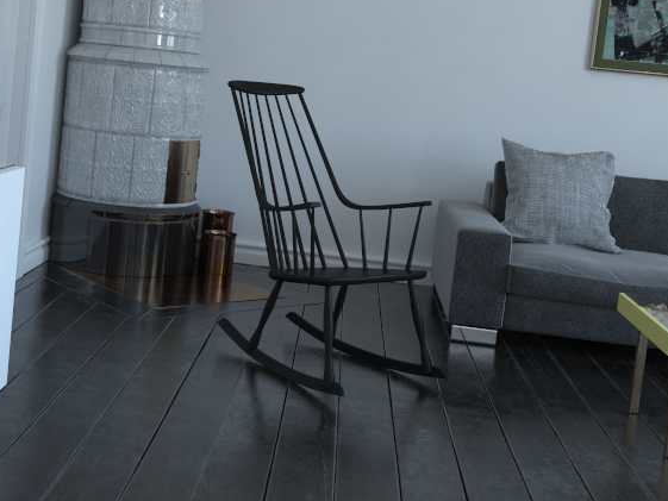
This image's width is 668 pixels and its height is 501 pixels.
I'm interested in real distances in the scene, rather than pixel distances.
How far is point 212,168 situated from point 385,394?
2.26 m

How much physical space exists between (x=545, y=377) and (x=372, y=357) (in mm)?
673

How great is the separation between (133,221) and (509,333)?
179 cm

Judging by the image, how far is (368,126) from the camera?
5.51 meters

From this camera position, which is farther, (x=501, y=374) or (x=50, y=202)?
(x=50, y=202)

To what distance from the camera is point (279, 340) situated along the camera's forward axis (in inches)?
165

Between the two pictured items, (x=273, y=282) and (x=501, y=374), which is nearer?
(x=501, y=374)

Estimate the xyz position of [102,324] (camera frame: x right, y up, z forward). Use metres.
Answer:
(-0.90, -0.29, 4.09)

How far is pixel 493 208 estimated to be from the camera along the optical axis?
518cm

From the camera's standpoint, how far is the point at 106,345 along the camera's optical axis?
3812 mm

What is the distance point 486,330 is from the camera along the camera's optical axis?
451cm

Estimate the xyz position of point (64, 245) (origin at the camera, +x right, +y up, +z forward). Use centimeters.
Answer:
(-130, 2, 500)

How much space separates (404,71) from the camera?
5464 mm

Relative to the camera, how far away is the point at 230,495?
268cm

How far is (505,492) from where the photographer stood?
116 inches

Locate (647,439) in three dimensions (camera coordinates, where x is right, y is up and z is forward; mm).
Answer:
(1000, -601, 3560)

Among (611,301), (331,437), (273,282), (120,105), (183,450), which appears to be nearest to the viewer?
(183,450)

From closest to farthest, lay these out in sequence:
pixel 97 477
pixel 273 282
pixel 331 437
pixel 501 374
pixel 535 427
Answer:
pixel 97 477 → pixel 331 437 → pixel 535 427 → pixel 501 374 → pixel 273 282

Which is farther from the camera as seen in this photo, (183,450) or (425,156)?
(425,156)

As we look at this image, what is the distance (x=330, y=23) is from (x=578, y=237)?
1.68m

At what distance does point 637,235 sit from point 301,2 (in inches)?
79.6

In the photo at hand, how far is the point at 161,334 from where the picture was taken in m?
4.05

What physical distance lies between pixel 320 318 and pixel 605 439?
58.7 inches
